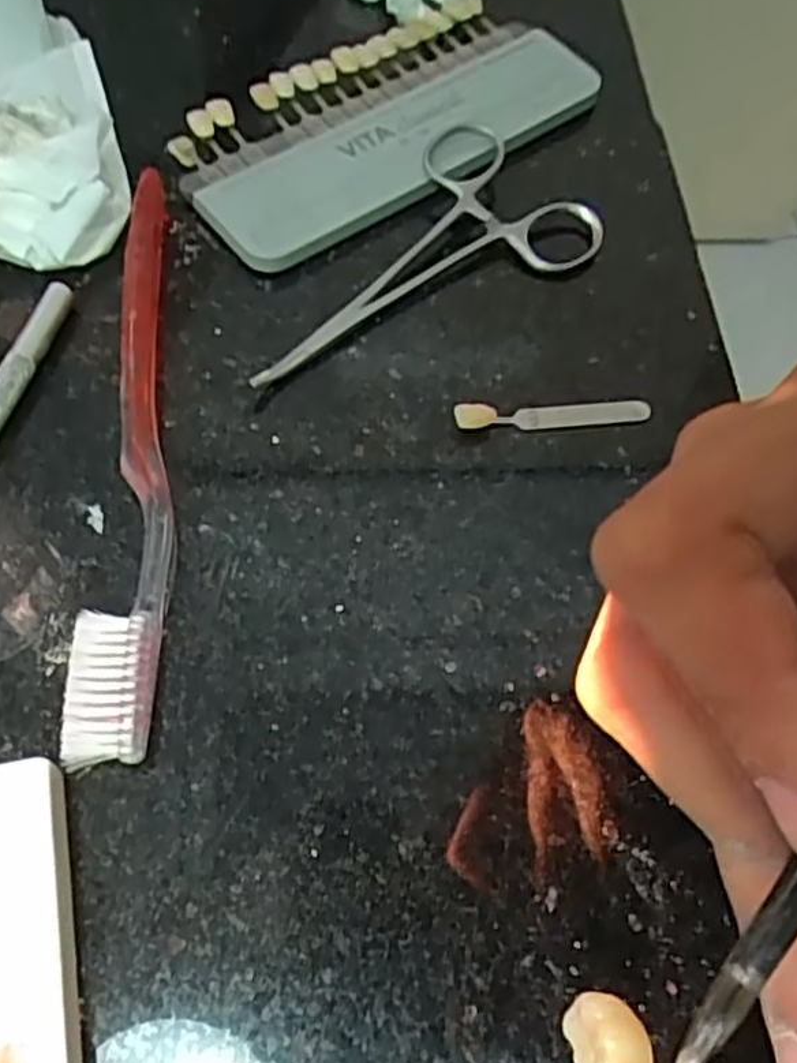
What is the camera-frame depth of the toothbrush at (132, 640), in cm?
22.1
